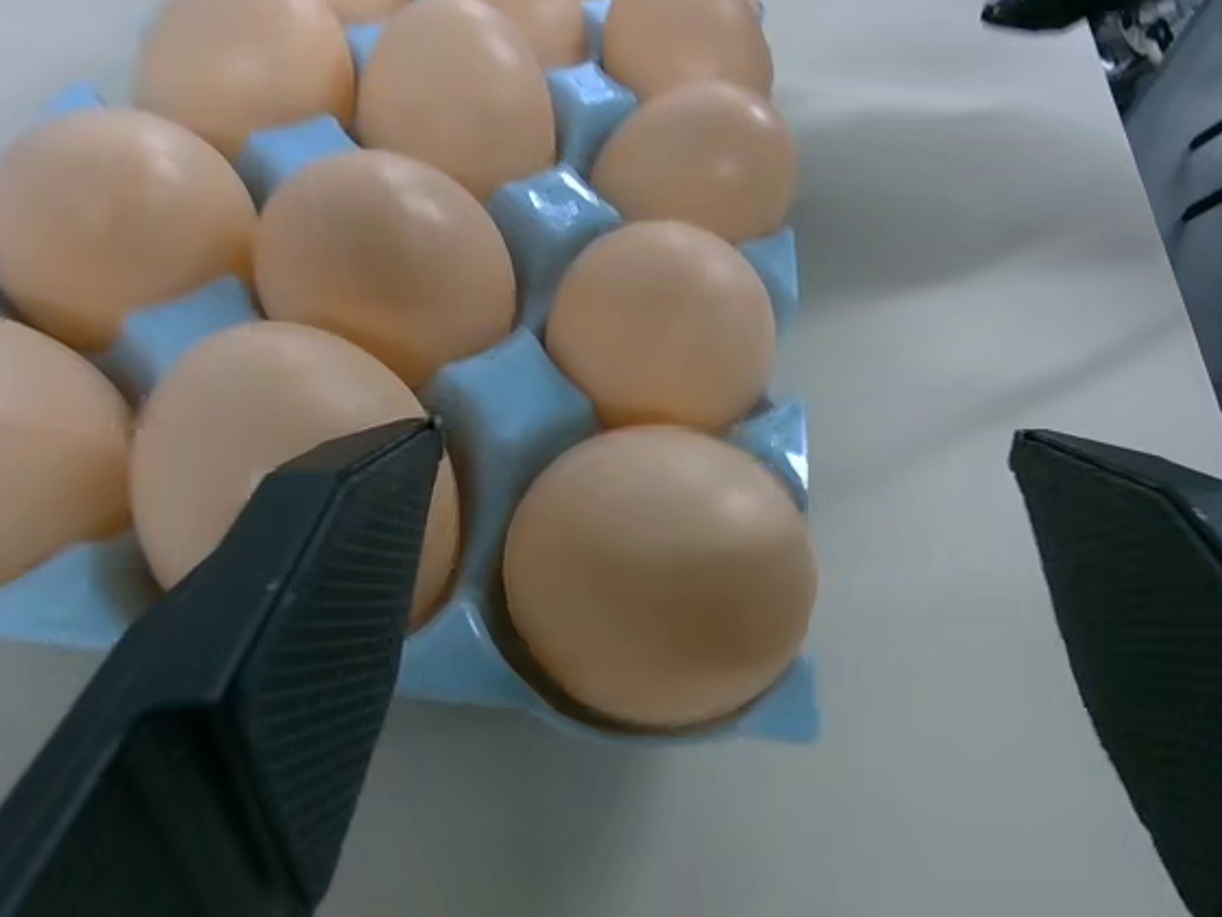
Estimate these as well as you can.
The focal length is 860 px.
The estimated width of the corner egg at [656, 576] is 4 cm.
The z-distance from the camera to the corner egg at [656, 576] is 11 cm.
